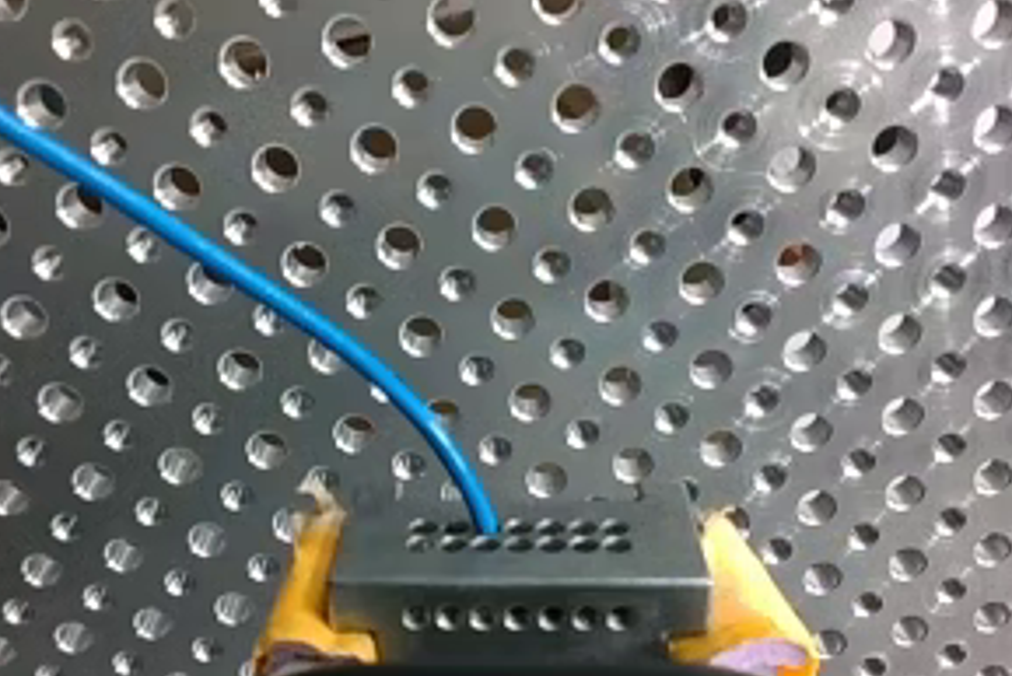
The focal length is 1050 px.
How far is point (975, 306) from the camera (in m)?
0.224
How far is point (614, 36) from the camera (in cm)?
20.2
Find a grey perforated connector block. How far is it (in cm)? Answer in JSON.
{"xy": [576, 586], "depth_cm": 11.7}
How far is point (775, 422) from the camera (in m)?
0.235
